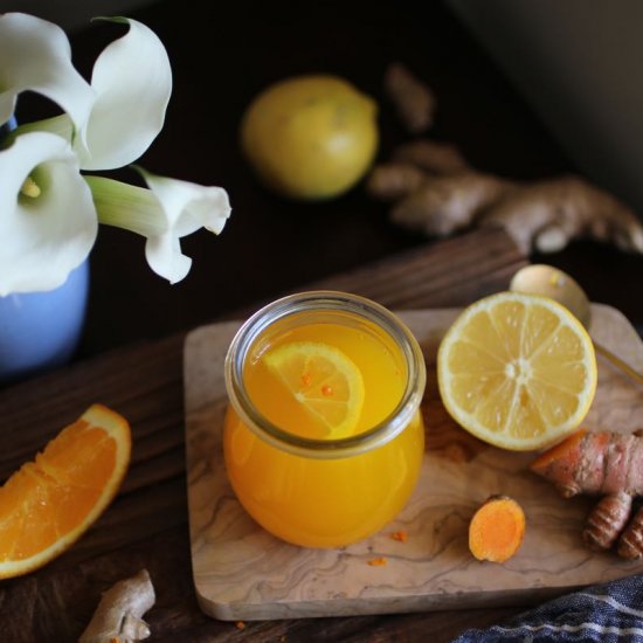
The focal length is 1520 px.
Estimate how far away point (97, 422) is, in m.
0.62
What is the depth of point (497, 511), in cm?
59.4
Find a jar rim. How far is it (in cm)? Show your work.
Pixel: (325, 306)
Edges: (225, 365), (423, 381)
Apparent span = √((423 - 225)² + (381 - 365)²) = 199 px
True span ≈ 7.4 cm
Depth = focal length · true span / apparent span = 1520 · 7.4 / 199 = 56.5 cm
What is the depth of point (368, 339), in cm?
58.5
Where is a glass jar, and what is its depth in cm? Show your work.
Pixel: (310, 448)
Edges: (319, 546), (326, 291)
Apparent span = √((326 - 319)² + (546 - 291)²) = 255 px
True span ≈ 9.6 cm
Depth = focal length · true span / apparent span = 1520 · 9.6 / 255 = 57.2 cm
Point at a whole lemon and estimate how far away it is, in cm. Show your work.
Pixel: (310, 136)
Edges: (242, 142), (377, 130)
Apparent span = √((377 - 242)² + (142 - 130)²) = 136 px
True span ≈ 6.3 cm
Depth = focal length · true span / apparent span = 1520 · 6.3 / 136 = 70.4 cm
